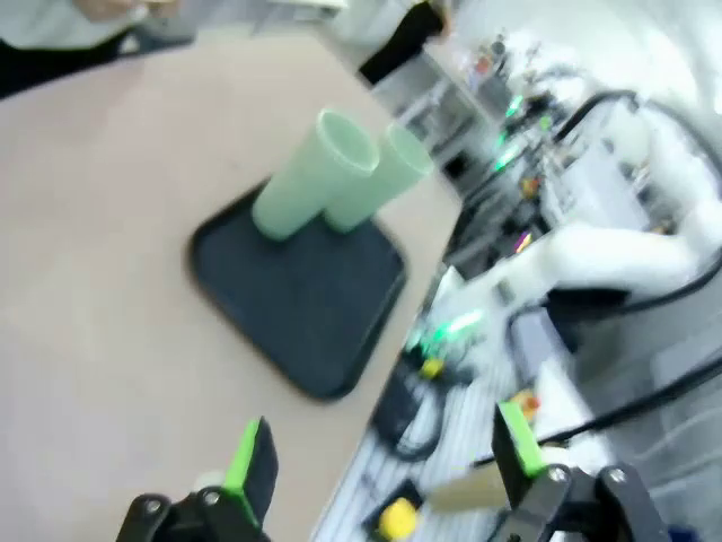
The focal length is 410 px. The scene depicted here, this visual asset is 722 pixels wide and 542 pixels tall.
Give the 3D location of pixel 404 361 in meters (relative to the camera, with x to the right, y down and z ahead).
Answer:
(0.089, 0.168, 0.812)

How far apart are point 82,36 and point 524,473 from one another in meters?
0.781

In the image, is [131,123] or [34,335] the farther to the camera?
[131,123]

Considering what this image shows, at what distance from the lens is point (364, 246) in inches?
25.71

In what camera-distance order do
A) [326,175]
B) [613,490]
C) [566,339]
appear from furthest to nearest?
[566,339] > [326,175] > [613,490]

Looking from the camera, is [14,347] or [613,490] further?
[14,347]

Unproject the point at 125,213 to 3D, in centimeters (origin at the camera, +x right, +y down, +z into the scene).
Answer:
(-25.4, -6.9, 39.3)

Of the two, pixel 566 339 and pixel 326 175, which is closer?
pixel 326 175

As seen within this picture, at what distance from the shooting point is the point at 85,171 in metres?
0.374

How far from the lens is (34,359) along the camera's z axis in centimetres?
26.6

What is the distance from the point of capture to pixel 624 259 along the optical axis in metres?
0.712

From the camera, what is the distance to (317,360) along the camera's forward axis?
485 mm

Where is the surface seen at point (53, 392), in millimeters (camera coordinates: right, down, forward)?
(-257, 96, 267)

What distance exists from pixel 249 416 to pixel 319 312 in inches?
6.83

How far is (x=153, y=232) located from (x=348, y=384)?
28.7 centimetres

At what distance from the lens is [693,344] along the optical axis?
2642 millimetres

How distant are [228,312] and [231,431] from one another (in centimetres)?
12.9

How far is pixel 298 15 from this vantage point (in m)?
3.088

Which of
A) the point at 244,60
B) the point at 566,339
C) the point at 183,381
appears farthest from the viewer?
the point at 566,339

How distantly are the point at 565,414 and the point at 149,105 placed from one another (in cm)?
129.2

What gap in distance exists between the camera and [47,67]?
487mm

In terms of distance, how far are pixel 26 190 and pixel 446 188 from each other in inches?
35.47

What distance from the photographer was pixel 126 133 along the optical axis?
1.421ft
